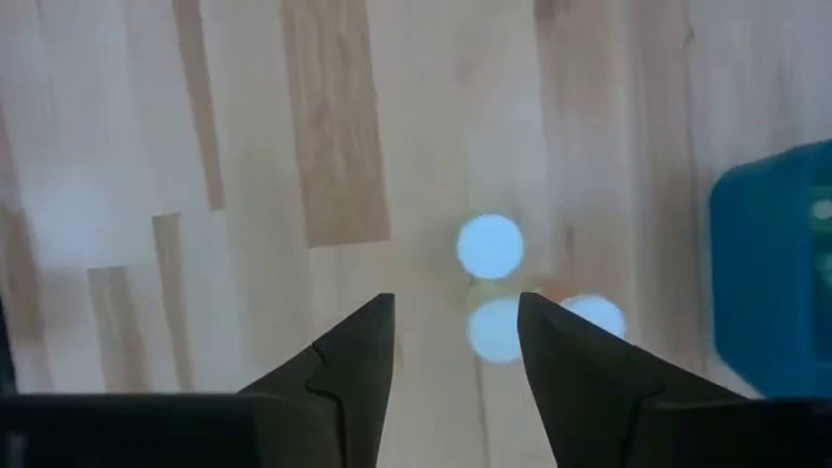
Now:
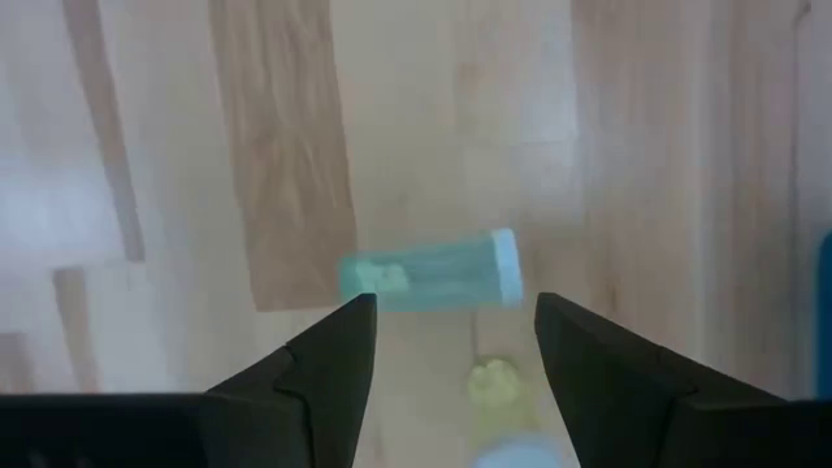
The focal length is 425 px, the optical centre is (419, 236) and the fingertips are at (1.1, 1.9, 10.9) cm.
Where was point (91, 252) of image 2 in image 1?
[184, 203]
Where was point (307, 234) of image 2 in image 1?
[349, 187]
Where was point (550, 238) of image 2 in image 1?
[524, 193]
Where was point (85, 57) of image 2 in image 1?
[187, 53]
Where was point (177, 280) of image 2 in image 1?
[249, 223]
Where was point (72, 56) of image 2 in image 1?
[177, 52]
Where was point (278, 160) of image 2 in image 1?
[329, 133]
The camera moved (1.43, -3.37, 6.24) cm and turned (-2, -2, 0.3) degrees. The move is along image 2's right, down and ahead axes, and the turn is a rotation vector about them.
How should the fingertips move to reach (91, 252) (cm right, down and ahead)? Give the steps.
In image 1: (184, 203)
Lens distortion: small
Corrected for the turn = (184, 203) rotated by (2, 2, -0.3) degrees = (202, 190)
Shift in x = 202 - 91 = 111 px
Pixels from centre = 202 - 419 = -217 px
Depth = (focal length · move right - pixels from centre · move ahead) / shift = (425 · 1.43 - (-217) · 6.24) / 111 = (607.75 - (-1354.08)) / 111 = 1961.83 / 111 = 17.7 cm
Right of the camera ≈ -13.9 cm
Down from the camera ≈ 0.7 cm
Offset = (right, down, depth) - fingertips = (-13.9, 0.7, 17.7) - (1.1, 1.9, 10.9) = (-15.0, -1.2, 6.8) cm
Between the fingers? no
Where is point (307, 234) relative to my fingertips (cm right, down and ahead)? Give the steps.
In image 1: (349, 187)
Lens distortion: small
Corrected for the turn = (349, 187) rotated by (2, 2, -0.3) degrees = (364, 173)
Shift in y = 173 - 234 = -61 px
Pixels from centre = 173 - 236 = -63 px
Depth = (focal length · move down - pixels from centre · move ahead) / shift = (425 · (-3.37) - (-63) · 6.24) / (-61) = (-1432.25 - (-393.12)) / (-61) = -1039.13 / (-61) = 17.0 cm
Right of the camera = (x - centre x) · depth / focal length = (307 - 419) · 17.0 / 425 = -4.5 cm
Down from the camera = (y - centre y) · depth / focal length = (234 - 236) · 17.0 / 425 = -0.1 cm
Offset = (right, down, depth) - fingertips = (-4.5, -0.1, 17.0) - (1.1, 1.9, 10.9) = (-5.6, -2.0, 6.1) cm
Between the fingers? no
